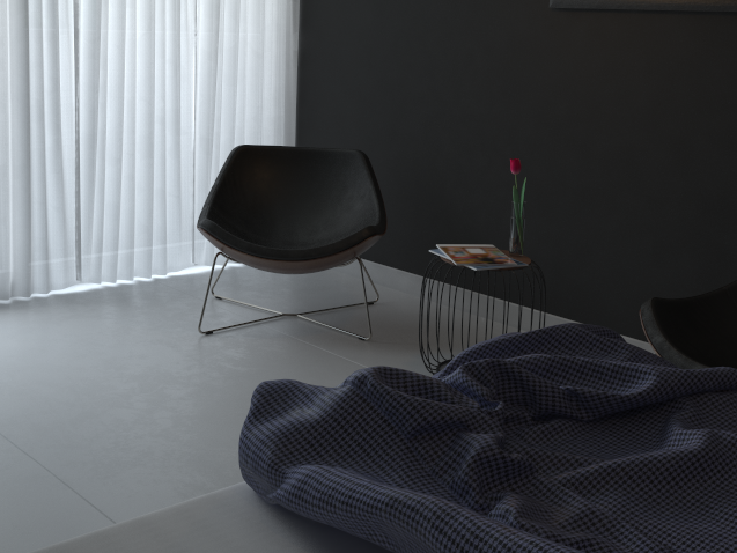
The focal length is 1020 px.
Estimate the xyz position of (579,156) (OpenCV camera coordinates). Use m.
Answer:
(0.83, -0.47, 4.00)

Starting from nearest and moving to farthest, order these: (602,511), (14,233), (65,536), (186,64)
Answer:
(602,511) → (65,536) → (14,233) → (186,64)

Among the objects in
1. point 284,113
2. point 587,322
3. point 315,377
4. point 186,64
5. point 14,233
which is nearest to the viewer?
point 315,377

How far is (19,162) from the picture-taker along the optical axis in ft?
14.2

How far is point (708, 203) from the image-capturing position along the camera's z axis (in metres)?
3.62

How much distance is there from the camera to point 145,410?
332cm

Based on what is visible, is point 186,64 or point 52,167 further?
point 186,64

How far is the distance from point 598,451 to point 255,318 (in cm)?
267

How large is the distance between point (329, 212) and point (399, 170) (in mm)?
467

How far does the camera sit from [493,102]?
428cm

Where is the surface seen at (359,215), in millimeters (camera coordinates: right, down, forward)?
(-40, -263, 4402)

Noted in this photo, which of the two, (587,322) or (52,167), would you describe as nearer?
(587,322)

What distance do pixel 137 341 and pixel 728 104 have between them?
7.71ft

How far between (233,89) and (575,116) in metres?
1.79

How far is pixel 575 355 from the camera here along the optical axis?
2102 millimetres

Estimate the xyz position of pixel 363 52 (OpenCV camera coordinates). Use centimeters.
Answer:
(-2, -107, 484)

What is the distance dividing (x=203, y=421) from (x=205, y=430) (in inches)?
2.9

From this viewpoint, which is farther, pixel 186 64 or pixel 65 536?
pixel 186 64

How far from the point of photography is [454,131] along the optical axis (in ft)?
14.7

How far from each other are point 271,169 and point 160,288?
0.77 m

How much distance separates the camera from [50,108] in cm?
438

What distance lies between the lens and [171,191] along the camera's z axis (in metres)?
4.88

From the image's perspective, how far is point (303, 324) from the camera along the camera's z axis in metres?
4.29
